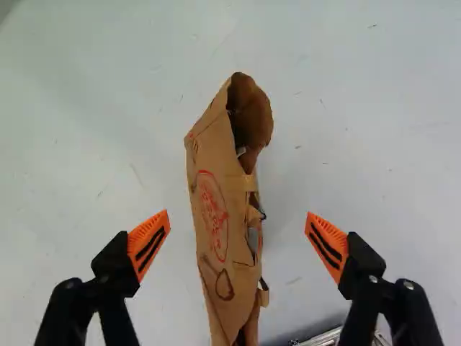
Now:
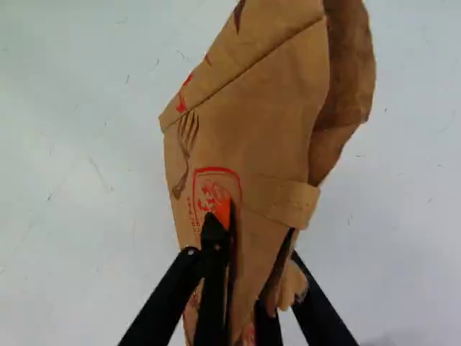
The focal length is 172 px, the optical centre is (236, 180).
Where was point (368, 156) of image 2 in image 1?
[334, 164]
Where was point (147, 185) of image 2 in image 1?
[172, 185]
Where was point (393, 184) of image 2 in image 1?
[354, 185]
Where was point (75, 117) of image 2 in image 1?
[121, 136]
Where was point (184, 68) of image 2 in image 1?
[200, 101]
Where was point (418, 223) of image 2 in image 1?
[376, 214]
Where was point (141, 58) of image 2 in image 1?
[170, 94]
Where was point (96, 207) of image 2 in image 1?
[135, 200]
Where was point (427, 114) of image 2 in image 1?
[379, 132]
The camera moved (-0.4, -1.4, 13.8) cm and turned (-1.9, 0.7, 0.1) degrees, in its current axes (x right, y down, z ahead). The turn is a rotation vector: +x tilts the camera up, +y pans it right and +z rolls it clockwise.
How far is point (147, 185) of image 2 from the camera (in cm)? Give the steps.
Match in image 1: (172, 185)
Lens distortion: small
Corrected for the turn = (172, 185) rotated by (1.9, -0.7, -0.1) degrees = (170, 179)
Shift in x = 170 − 147 = 23 px
Pixels from centre = 170 − 236 = -66 px
Depth = (focal length × move right − pixels from centre × move ahead) / shift = (172 × (-0.4) − (-66) × 13.8) / 23 = (-68.8 − (-910.8)) / 23 = 842 / 23 = 36.6 cm
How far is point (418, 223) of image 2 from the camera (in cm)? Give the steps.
Match in image 1: (376, 214)
Lens distortion: too large to triangulate
Depth by eye ≈ 39.0 cm
